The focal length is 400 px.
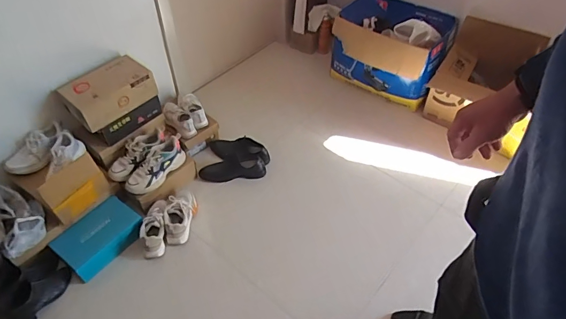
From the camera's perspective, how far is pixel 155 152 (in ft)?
5.55

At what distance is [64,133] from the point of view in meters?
1.53

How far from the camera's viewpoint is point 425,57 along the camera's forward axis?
200.3cm

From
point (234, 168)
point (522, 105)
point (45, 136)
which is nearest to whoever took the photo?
point (522, 105)

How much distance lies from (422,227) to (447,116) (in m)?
0.67

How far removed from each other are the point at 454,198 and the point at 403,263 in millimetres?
404

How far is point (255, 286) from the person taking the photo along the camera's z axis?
5.292 ft

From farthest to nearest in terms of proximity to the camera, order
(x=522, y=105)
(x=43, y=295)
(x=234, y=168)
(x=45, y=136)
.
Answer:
(x=234, y=168)
(x=45, y=136)
(x=43, y=295)
(x=522, y=105)

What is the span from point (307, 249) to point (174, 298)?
56.8 cm

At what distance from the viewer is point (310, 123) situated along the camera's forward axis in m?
2.25

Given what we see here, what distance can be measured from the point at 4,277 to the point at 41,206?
25.9 cm

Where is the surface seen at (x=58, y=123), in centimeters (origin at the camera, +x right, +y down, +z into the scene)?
(-90.4, -14.3, 162.3)

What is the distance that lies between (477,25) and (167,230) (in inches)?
72.37

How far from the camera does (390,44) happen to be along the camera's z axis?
207.0 centimetres

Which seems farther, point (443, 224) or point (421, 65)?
point (421, 65)

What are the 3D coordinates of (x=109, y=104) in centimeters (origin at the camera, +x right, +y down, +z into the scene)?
(-68.1, -21.6, 159.0)

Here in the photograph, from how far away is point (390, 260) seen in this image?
164.9 cm

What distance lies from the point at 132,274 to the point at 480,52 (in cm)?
192.4

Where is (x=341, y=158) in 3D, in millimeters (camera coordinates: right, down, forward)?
(288, -7, 2000)

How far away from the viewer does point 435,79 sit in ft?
6.41

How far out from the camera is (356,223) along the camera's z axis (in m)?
1.79

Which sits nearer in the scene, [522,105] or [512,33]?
[522,105]

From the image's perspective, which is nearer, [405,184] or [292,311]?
[292,311]
